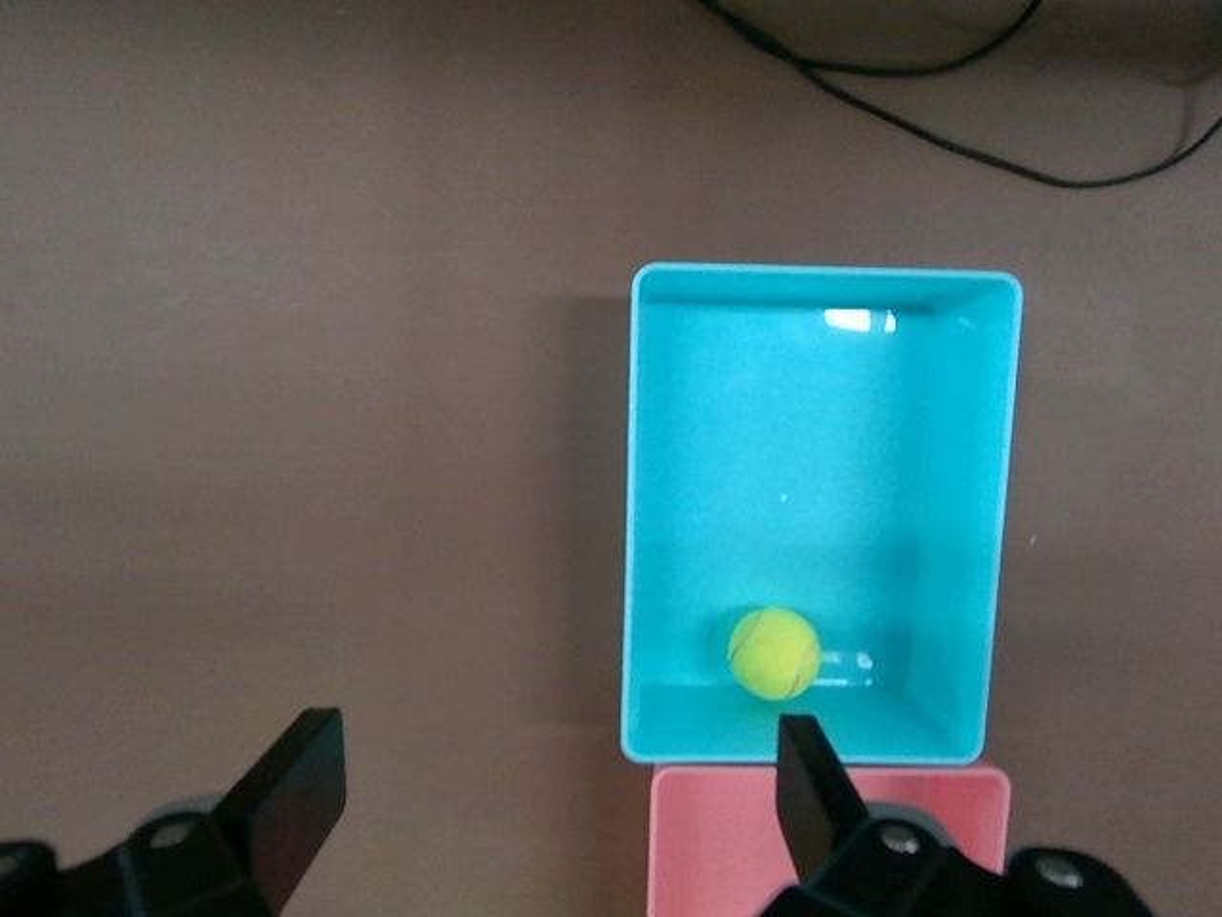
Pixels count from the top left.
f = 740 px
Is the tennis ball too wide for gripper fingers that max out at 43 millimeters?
yes
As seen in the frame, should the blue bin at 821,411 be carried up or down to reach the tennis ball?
down
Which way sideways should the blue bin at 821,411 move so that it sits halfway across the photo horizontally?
left
